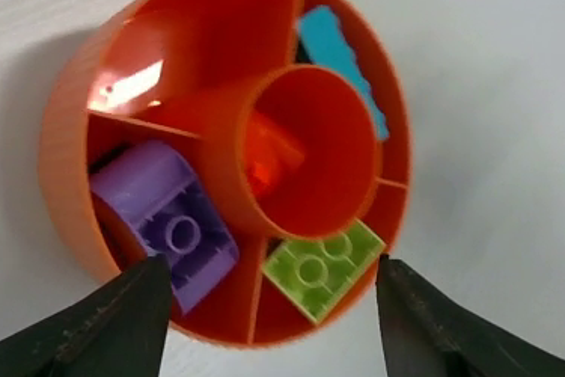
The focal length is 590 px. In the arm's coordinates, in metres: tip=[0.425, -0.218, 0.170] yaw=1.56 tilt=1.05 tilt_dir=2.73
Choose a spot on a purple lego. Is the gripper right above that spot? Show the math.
Purple lego: pixel (149, 186)
Where the gripper would land: (94, 252)
Offset right in the picture ~ -0.006 m (measured parallel to the ground, though from here the point appears right of the landing spot)
Offset up in the picture ~ 0.026 m
Picture right, in the arm's axes = (cos(yaw), sin(yaw)) = (cos(1.56), sin(1.56)) = (0.011, 1.000)
Picture up, in the arm's axes = (-sin(yaw), cos(yaw)) = (-1.000, 0.011)
Move = offset right * picture right + offset up * picture up = -0.006 * (0.011, 1.000) + 0.026 * (-1.000, 0.011) = (-0.026, -0.006) m
Target = tip + move = (0.425, -0.218) + (-0.026, -0.006) = (0.399, -0.224) m
Length of the move = sqrt((-0.026)**2 + (-0.006)**2) = 0.027 m
Lined up (within 0.02 m)? 0.027 >= 0.02, so no
